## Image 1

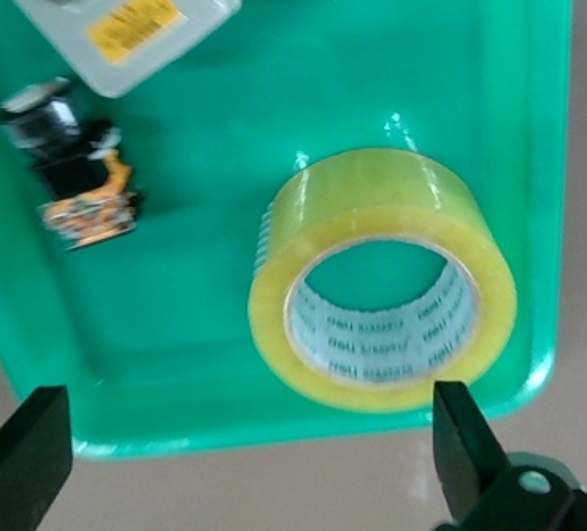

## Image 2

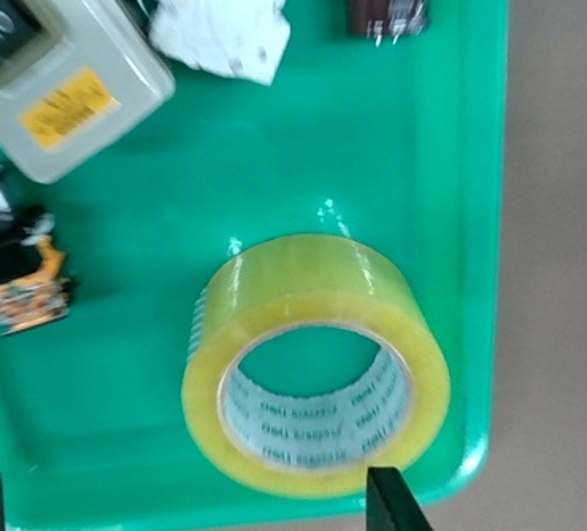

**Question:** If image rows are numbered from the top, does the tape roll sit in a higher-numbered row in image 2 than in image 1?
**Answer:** Yes

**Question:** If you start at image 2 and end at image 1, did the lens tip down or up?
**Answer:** Down

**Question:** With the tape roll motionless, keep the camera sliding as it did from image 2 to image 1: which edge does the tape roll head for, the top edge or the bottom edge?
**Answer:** The top edge

